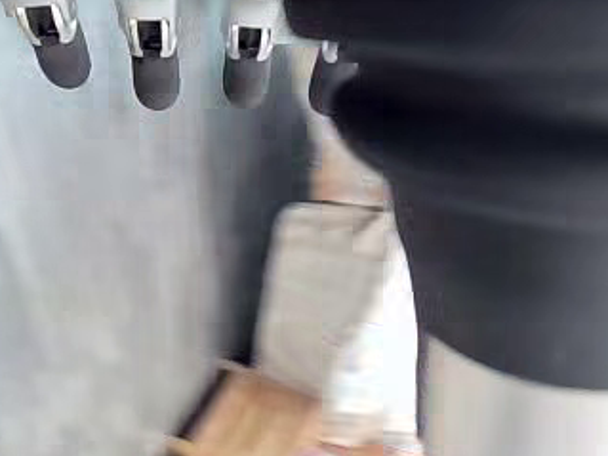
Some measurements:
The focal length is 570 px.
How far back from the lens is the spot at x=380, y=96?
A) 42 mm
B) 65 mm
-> B)
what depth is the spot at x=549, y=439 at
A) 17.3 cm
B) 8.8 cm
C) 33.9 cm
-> B)
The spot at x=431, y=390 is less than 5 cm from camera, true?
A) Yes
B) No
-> B)
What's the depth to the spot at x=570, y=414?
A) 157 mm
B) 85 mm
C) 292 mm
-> B)
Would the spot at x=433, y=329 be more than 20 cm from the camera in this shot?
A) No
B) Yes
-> A)
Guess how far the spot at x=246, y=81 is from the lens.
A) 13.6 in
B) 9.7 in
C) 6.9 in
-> C)
